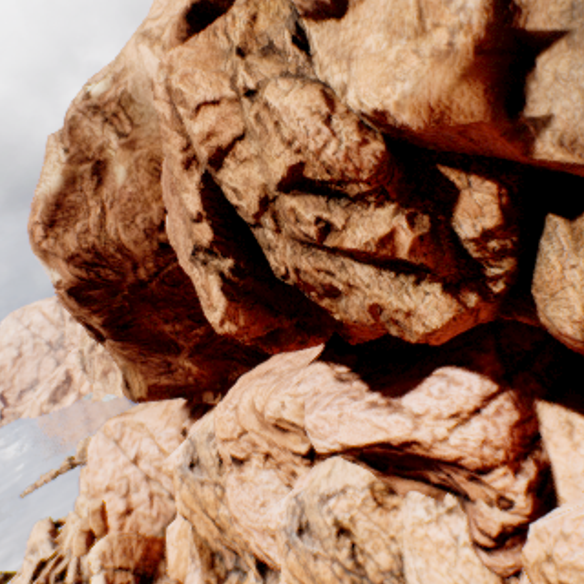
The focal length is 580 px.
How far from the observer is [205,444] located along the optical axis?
2935cm

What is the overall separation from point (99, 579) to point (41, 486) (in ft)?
169

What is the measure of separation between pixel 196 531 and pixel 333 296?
74.8 feet

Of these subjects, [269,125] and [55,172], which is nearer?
[269,125]

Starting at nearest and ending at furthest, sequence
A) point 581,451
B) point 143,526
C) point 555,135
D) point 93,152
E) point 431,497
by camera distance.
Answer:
point 555,135, point 581,451, point 431,497, point 93,152, point 143,526

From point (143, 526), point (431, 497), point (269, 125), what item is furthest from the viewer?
point (143, 526)

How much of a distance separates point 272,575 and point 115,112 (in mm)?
21981

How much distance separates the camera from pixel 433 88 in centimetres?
813

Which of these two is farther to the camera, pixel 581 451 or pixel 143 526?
pixel 143 526

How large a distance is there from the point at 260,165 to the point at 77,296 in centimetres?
1709

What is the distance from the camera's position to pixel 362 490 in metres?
18.9

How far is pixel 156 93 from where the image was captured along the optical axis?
12736 millimetres

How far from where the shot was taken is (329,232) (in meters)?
10.9

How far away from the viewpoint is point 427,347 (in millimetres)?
16971

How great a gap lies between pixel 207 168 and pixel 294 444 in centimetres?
1141

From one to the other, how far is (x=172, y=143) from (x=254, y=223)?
2595 mm

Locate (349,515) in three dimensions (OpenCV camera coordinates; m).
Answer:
(1.65, 6.73, 18.90)

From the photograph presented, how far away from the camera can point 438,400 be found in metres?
15.1

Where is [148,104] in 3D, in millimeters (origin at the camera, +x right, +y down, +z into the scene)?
(-5475, -7129, 21121)

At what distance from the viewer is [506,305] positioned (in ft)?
41.2

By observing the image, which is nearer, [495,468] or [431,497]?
[495,468]

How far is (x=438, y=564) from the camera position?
1761cm

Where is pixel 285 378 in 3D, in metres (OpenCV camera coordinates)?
(-0.33, 2.97, 21.25)
